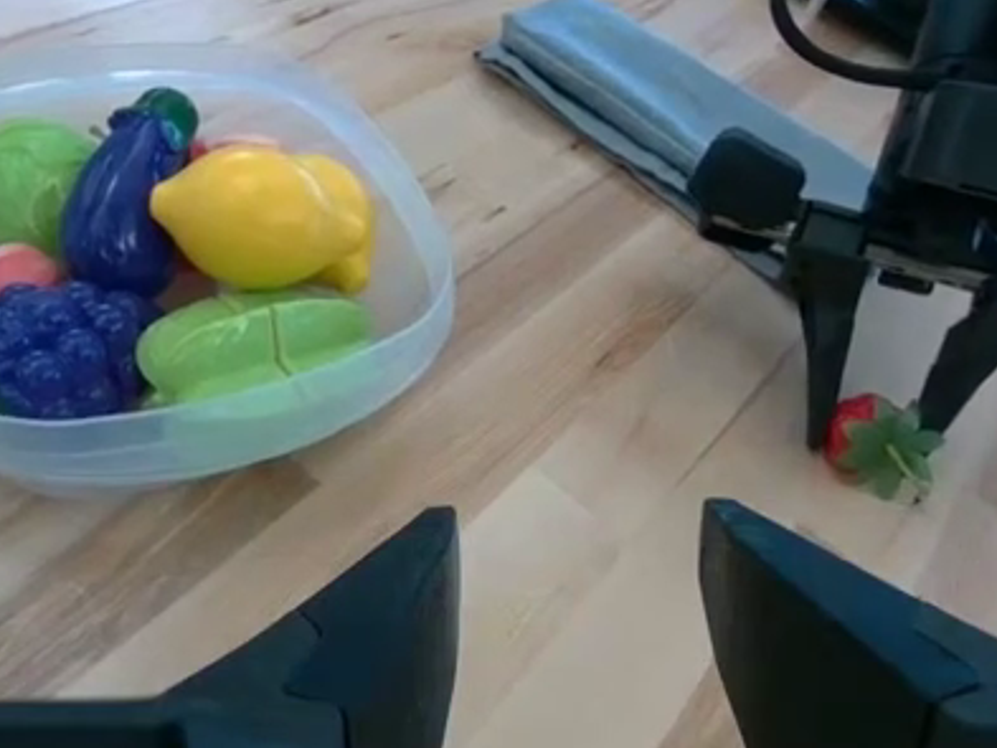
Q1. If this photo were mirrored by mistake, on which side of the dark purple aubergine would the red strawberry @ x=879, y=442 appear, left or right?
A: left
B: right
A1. A

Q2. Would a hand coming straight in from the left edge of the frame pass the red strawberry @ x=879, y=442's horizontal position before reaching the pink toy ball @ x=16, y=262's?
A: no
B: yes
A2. A

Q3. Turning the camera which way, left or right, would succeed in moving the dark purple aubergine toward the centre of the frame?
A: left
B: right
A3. A

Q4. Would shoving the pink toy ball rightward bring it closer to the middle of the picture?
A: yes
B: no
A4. A

